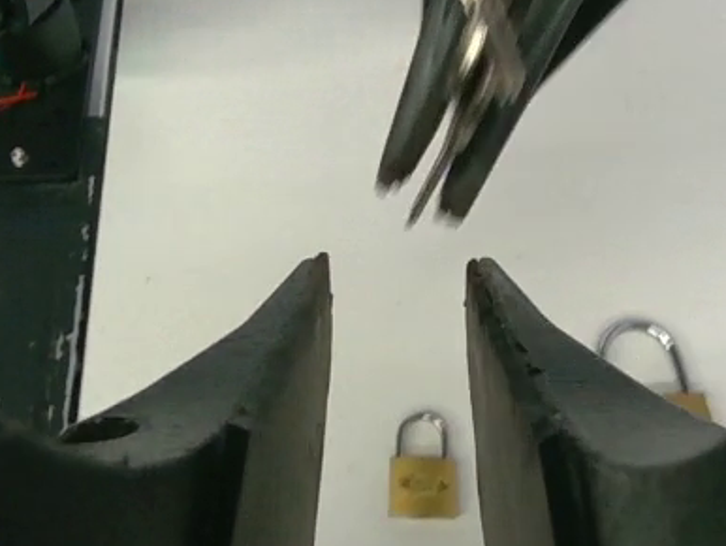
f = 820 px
If this photo were cut into a left photo and a right photo, which one, right or left, would the big padlock near x=634, y=324 mostly fit into?
=> Right
Pulling a blind down over this picture from the top, which disappears first: the padlock shackle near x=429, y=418 or the big padlock near x=634, y=324?
=> The big padlock
If the padlock shackle were knocked directly away from the big padlock near x=634, y=324, would it slide toward the left or right edge of the picture?
=> Left
